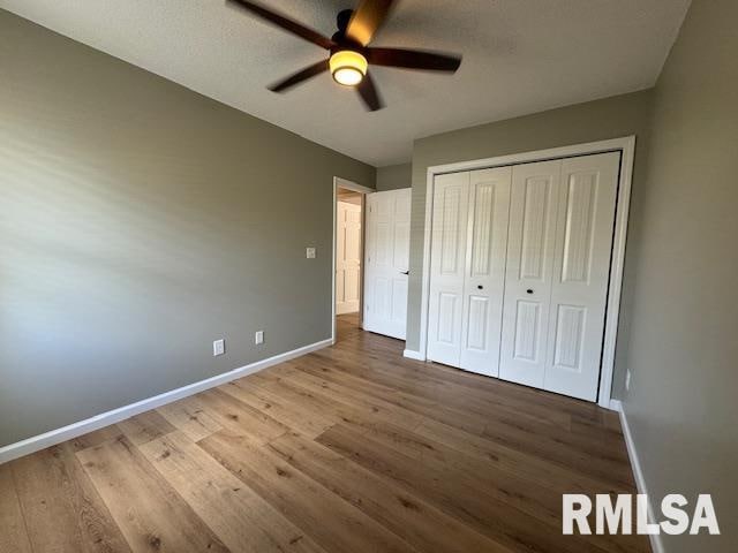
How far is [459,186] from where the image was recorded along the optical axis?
113 inches

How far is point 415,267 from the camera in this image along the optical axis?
320 centimetres

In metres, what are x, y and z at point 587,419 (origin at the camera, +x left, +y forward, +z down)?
(-1.60, 2.14, 1.05)

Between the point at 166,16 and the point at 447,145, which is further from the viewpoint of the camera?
the point at 447,145

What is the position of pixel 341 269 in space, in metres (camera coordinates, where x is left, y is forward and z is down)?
(0.49, 5.30, -0.14)

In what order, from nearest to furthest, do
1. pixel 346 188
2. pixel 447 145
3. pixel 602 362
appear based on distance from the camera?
pixel 602 362
pixel 447 145
pixel 346 188

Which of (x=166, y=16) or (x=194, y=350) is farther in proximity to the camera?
(x=194, y=350)

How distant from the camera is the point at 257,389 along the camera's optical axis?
250 cm

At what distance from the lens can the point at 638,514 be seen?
138 centimetres

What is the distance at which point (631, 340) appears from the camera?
83.1 inches

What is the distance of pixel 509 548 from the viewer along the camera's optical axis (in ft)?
3.94

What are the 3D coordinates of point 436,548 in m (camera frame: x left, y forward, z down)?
(-0.28, 1.20, 1.12)

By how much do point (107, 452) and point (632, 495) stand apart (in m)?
2.88

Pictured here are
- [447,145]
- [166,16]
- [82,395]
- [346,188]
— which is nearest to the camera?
[166,16]

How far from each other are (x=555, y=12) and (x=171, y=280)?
2.86 metres

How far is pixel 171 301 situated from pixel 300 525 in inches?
70.0

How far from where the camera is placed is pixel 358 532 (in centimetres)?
126

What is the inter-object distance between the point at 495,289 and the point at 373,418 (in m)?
1.59

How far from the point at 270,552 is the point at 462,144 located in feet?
10.4

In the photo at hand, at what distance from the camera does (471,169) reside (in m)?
2.79

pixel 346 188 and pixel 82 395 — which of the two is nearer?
pixel 82 395

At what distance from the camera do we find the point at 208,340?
2.48 meters

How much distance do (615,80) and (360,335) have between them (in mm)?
3538
